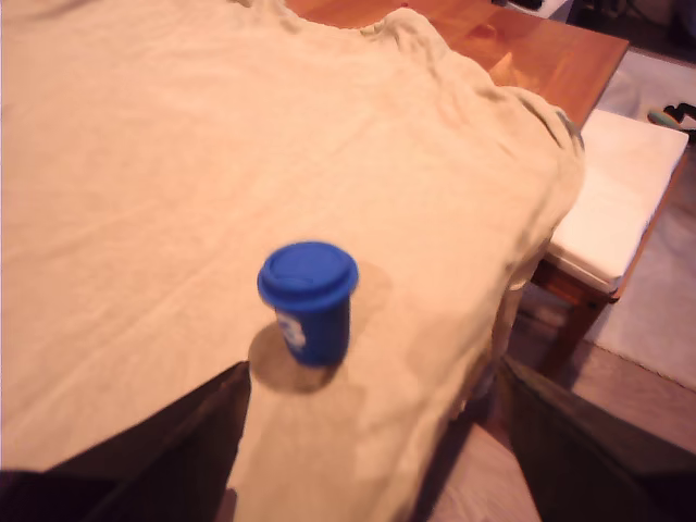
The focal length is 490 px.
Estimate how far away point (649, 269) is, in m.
1.347
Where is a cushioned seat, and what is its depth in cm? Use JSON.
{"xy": [614, 196], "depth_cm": 71.7}
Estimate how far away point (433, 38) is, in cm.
37.2
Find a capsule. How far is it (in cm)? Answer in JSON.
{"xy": [308, 300], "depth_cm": 16.1}
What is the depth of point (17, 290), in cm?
20.4
